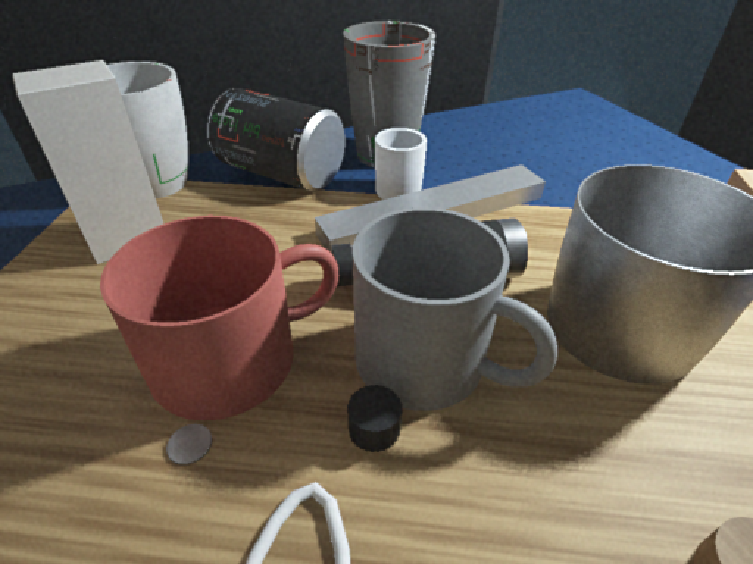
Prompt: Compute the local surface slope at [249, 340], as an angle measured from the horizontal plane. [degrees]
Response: 90°.

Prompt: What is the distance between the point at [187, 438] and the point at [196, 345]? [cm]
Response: 6.5 centimeters.

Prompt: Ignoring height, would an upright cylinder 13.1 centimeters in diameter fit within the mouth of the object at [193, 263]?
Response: No.

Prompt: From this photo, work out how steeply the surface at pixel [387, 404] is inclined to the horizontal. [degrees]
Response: 0°.

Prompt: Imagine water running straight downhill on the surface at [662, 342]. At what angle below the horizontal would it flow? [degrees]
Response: 87°.

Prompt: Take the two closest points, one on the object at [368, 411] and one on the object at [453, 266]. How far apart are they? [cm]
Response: 0.4 centimeters.

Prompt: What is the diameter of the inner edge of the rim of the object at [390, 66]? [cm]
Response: 7.3 centimeters.

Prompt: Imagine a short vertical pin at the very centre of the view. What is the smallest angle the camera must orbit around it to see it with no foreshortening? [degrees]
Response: 42°.

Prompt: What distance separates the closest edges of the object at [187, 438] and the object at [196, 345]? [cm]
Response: 0.4 centimeters.

